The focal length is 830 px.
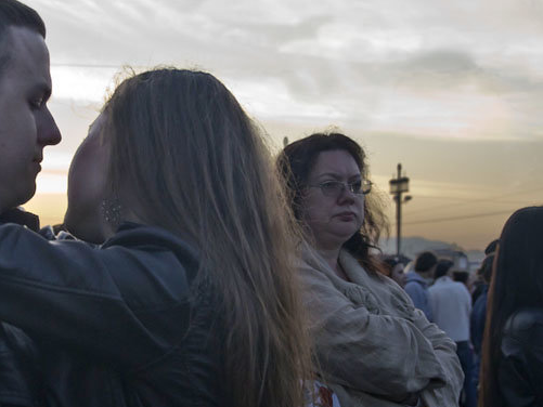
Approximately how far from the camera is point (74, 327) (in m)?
1.02

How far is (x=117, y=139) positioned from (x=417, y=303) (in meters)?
8.07

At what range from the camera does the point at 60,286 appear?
1002mm

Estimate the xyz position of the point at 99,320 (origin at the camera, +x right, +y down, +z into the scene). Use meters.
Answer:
(-0.21, 0.14, 1.02)

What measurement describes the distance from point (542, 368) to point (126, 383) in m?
1.56

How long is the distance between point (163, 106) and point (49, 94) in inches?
6.8

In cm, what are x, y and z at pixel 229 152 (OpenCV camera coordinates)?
(-7, -8, 133)

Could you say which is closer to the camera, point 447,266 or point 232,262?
point 232,262

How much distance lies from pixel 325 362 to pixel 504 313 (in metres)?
0.72

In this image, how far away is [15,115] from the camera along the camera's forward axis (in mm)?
1187

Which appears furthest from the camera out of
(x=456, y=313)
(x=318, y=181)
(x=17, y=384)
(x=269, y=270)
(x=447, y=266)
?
(x=447, y=266)

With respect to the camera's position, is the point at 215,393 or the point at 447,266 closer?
the point at 215,393

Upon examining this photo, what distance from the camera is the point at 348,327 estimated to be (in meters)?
2.10

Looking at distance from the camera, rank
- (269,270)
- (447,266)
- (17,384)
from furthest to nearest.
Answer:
(447,266), (269,270), (17,384)

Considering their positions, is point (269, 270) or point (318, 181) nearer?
point (269, 270)

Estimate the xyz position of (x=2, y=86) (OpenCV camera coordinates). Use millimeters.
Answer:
(-374, -164, 1188)

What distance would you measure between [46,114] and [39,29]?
127mm

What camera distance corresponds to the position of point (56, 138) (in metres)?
1.27

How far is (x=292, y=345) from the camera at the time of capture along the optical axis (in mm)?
1295

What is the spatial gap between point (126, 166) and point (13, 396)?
1.33ft

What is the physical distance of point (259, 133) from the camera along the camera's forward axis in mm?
1405

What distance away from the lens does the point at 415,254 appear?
12.5m

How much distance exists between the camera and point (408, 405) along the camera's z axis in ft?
7.14
